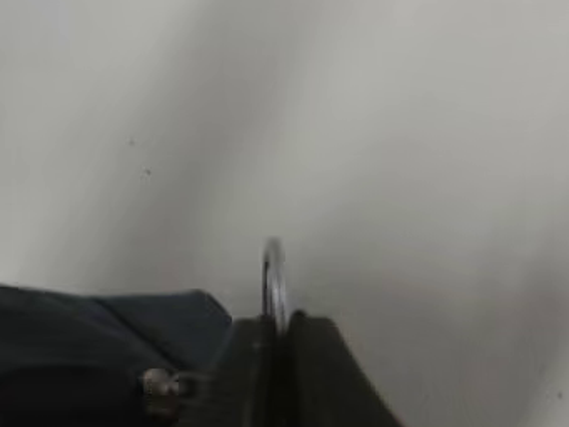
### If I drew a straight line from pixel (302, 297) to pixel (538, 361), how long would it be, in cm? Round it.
8 centimetres

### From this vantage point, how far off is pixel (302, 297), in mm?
271 millimetres

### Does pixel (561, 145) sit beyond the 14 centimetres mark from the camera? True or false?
true

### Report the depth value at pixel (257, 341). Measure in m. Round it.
0.11 metres

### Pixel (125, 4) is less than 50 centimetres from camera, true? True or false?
true

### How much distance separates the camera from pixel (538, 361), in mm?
232 millimetres

